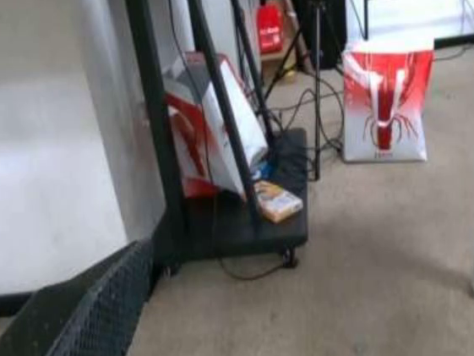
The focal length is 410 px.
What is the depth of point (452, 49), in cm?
266.8
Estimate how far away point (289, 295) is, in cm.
95.8
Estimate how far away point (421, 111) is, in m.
1.35
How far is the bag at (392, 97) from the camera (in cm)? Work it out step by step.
Real size ≈ 26.1 cm
Edges: (344, 97), (424, 97)
Size in pixels = 424 - 344 = 80 px
Distance = focal length · real size / size in pixels = 410 · 26.1 / 80 = 133.8 cm
